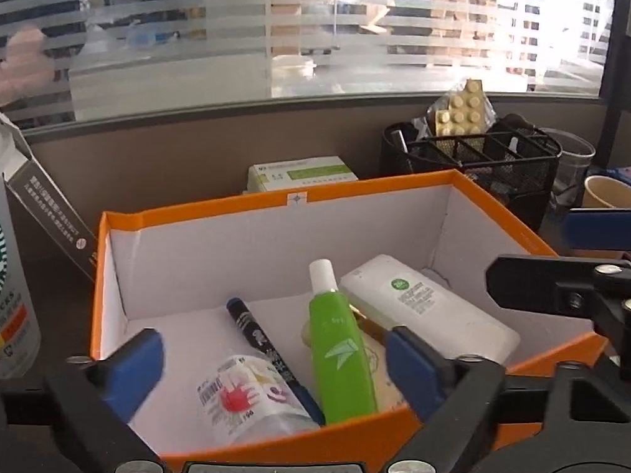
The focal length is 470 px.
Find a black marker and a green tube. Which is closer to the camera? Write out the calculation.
Black marker: at (257, 342), depth ≈ 32.9 cm
Green tube: at (338, 354), depth ≈ 27.8 cm
Depths: 27.8 < 32.9
Closer: green tube
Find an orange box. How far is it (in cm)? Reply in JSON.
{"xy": [213, 209], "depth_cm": 32.6}
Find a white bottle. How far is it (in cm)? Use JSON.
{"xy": [432, 310], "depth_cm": 29.1}
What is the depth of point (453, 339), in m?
0.268
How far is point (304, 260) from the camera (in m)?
0.374
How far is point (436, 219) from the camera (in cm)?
39.0
